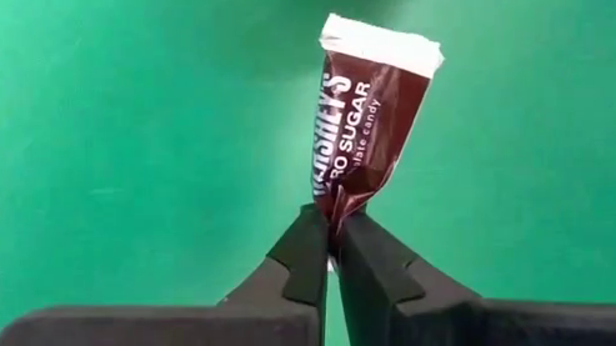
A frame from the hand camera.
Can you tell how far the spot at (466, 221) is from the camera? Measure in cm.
About 23.5 cm.
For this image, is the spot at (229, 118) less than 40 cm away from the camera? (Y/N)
Y
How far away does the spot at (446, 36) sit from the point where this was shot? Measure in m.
Its depth is about 0.231 m.
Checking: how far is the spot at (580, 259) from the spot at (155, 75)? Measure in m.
It's about 0.266 m.
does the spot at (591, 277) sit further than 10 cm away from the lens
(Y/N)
Y
